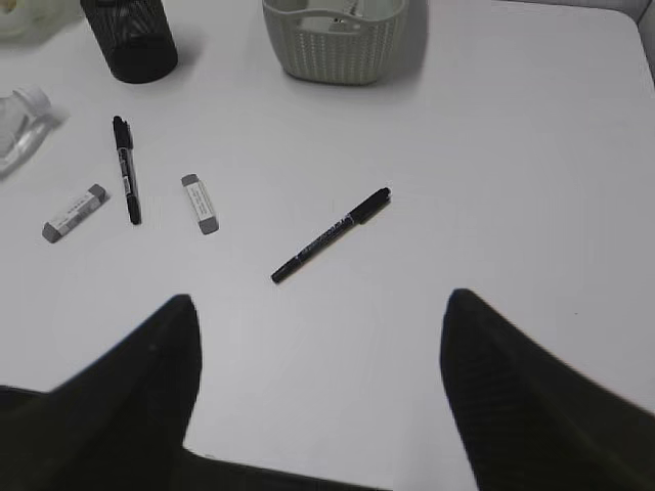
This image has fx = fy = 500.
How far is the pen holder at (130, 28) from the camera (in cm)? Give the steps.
Actual span: about 7.2 cm
Opposite edges: (100, 46), (166, 24)
Apparent span = sqrt((166 - 100)^2 + (46 - 24)^2) = 70 px
Distance = focal length * actual span / apparent span = 500 * 7.2 / 70 = 51.4 cm
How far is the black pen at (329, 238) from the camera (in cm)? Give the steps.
Actual span: about 13.4 cm
Opposite edges: (275, 282), (390, 191)
Apparent span = sqrt((390 - 275)^2 + (282 - 191)^2) = 147 px
Distance = focal length * actual span / apparent span = 500 * 13.4 / 147 = 45.6 cm
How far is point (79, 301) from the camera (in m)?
0.414
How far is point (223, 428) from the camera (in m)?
0.356
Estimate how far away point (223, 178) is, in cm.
48.5
